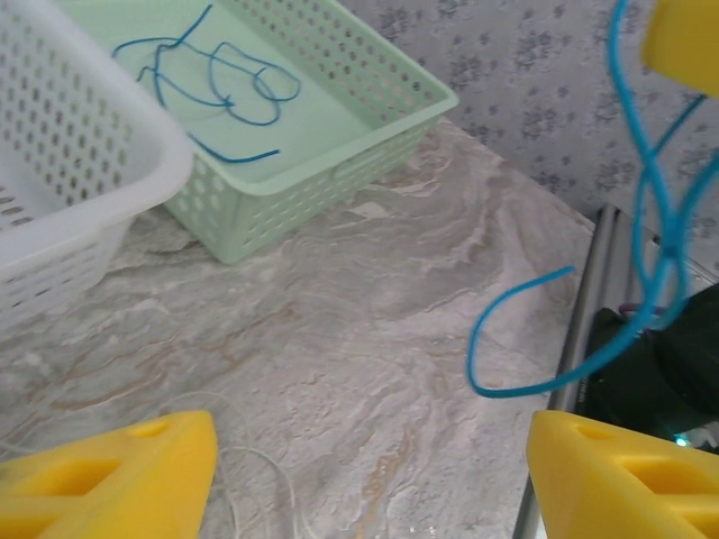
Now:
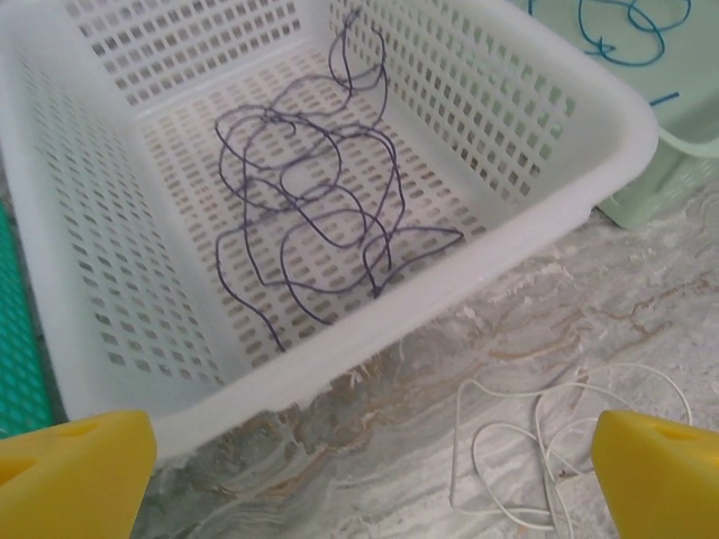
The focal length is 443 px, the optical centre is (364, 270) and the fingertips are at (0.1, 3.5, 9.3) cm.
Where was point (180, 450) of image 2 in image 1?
out of view
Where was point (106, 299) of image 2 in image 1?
out of view
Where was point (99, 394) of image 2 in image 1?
out of view
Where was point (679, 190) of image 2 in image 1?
[262, 228]
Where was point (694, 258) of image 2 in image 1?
[284, 291]
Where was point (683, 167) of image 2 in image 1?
[246, 204]
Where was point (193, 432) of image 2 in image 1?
out of view
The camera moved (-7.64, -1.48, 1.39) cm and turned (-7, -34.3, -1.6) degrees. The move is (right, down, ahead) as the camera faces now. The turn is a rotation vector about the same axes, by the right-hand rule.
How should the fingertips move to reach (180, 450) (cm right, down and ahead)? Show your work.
In image 1: out of view, so can't triangulate
Depth by eye ≈ 14.2 cm
Right of the camera ≈ -6.0 cm
Down from the camera ≈ 5.9 cm
From the fingertips = (right, down, depth) - fingertips = (-6.0, 5.9, 14.2) - (0.1, 3.5, 9.3) = (-6.1, 2.4, 4.9) cm
Would the fingertips close on that exact spot? no
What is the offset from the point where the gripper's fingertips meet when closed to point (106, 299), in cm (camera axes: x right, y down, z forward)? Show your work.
In image 1: out of view, so can't triangulate
Depth by eye ≈ 19.7 cm
Right of the camera ≈ -11.7 cm
Down from the camera ≈ 1.3 cm
From the fingertips = (right, down, depth) - fingertips = (-11.7, 1.3, 19.7) - (0.1, 3.5, 9.3) = (-11.8, -2.2, 10.4) cm
Would the fingertips close on that exact spot? no
